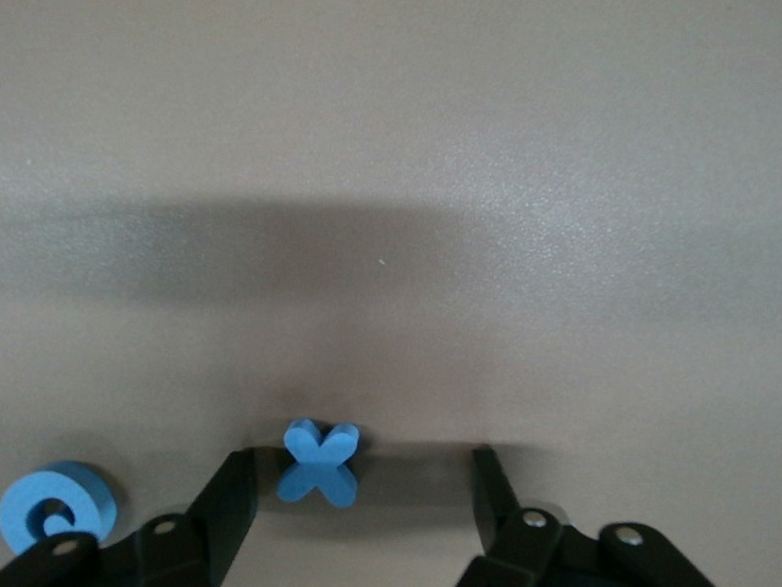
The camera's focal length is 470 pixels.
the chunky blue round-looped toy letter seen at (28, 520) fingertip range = 10.6 cm.
